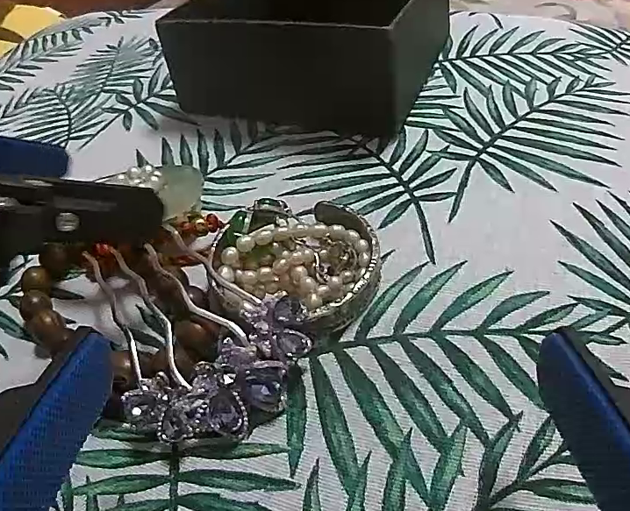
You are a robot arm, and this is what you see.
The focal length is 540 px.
The purple crystal hairpins at (x=223, y=374) lies at roughly 15.4 cm from the camera.
The real-world distance between point (x=276, y=318) and point (x=206, y=414) is approximately 3.6 cm.
The distance from point (x=275, y=57) to the purple crystal hairpins at (x=223, y=374) is 15.3 cm.
From where the picture was taken, point (x=199, y=132) is about 27.5 cm away.
The z-distance from the camera to point (x=206, y=414) is 14.7 cm.
Measured from the camera, the closer of point (x=275, y=57) and point (x=276, y=318) is point (x=276, y=318).
Measured from the camera, point (x=70, y=129) is 29.9 cm away.
Measured in 3D, the distance from point (x=575, y=149) to point (x=199, y=132) is 18.9 cm.
